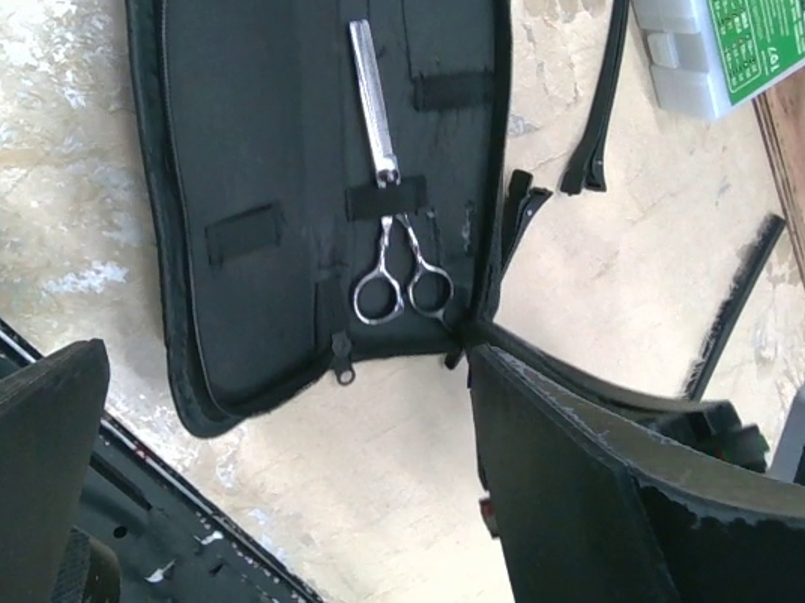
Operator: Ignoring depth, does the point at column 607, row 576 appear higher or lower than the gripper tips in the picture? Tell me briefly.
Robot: In the picture, the point at column 607, row 576 appears lower than the gripper tips.
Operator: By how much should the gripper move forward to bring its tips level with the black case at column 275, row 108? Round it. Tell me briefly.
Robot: Something like 0.15m.
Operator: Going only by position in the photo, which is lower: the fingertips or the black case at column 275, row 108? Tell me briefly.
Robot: In the photo, the fingertips appear lower than the black case at column 275, row 108.
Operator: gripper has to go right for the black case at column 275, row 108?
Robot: no
